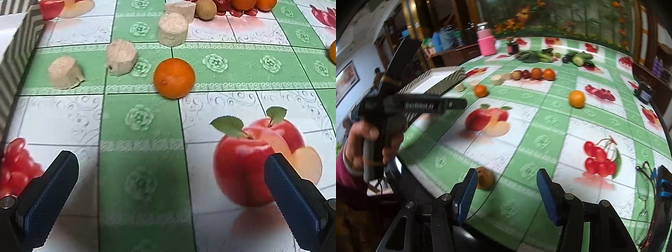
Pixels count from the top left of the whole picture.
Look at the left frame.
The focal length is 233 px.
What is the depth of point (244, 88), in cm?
19.4
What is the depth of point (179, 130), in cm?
16.6
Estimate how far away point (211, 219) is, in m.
0.13
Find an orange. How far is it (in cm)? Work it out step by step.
Position in the image: (173, 78)
Edge pixels: (154, 70), (192, 87)
Size in the image = √((192 - 154)² + (87 - 70)²) = 42 px
Physical size ≈ 3.1 cm
Distance = focal length × physical size / size in the image = 233 × 3.1 / 42 = 17.2 cm
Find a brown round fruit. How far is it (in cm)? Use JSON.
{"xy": [205, 11], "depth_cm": 23.4}
